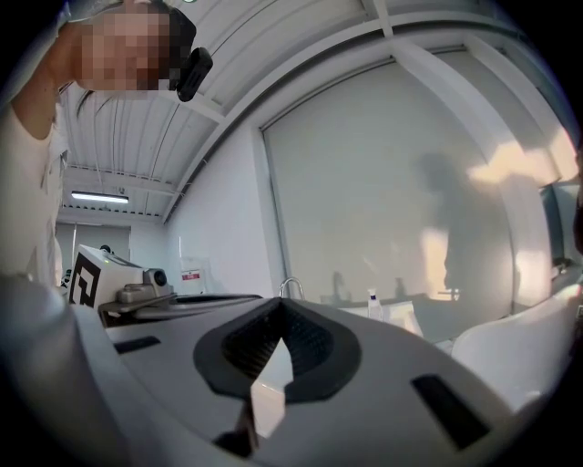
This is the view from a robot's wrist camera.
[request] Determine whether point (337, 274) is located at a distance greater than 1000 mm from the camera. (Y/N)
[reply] N.
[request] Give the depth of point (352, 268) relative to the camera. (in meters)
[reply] 0.726 m.
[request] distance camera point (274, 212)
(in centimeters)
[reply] 106.1 cm.
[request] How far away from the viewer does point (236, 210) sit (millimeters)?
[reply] 1136 mm.
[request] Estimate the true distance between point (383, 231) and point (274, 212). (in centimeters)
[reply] 75.5 cm.
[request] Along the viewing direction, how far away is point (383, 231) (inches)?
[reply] 25.4 in.
